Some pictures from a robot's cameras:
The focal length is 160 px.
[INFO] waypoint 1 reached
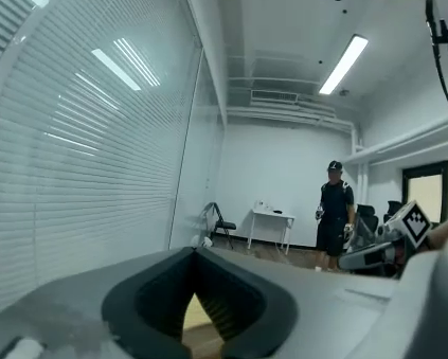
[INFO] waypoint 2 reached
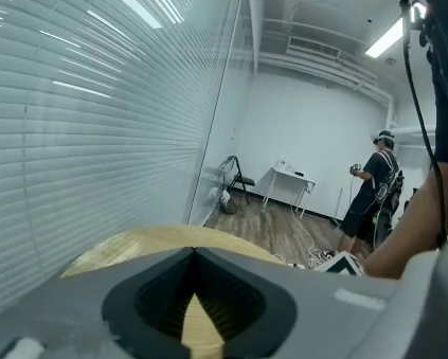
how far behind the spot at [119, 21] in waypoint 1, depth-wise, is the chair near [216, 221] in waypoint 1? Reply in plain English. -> 270 cm more distance.
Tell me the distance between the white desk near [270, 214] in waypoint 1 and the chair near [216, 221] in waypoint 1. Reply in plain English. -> Just about 101 cm.
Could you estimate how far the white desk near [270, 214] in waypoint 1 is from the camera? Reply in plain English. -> About 301 cm from the camera.
